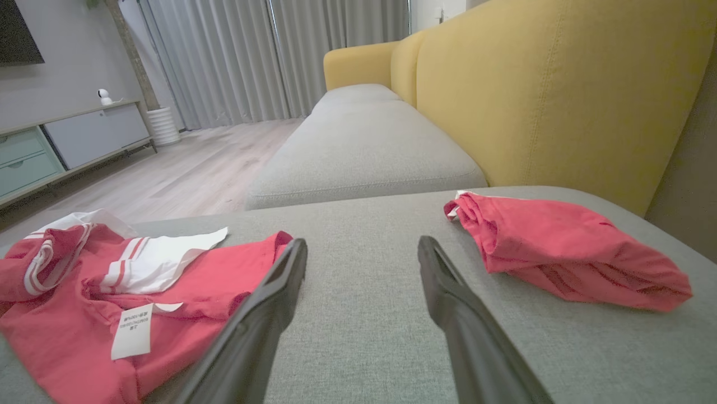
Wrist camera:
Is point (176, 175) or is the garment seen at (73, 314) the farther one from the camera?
Point (176, 175) is farther.

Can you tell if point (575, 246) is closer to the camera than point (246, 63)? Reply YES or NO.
YES.

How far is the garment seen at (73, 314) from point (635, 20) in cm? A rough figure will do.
Roughly 78 cm.

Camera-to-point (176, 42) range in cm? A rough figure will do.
314 cm, roughly.

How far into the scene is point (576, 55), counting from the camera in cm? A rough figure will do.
Depth: 41 cm.

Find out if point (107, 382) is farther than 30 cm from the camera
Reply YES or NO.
NO.

